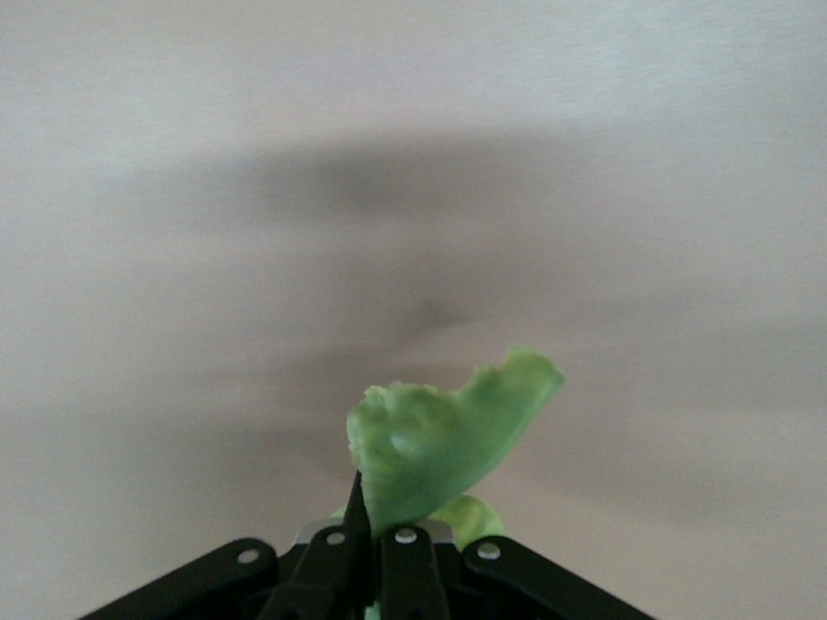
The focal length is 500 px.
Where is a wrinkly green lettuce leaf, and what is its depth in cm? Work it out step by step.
Location: (427, 442)
Endpoints: (357, 466), (534, 416)
Span in pixels = sqrt((534 - 357)**2 + (466 - 416)**2) = 184 px
Physical span ~ 5.0 cm
Distance from the camera = focal length * physical span / span in pixels = 500 * 5.0 / 184 = 13.6 cm
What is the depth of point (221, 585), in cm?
9.9
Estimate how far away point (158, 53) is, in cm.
20.1
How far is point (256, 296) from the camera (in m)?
0.235
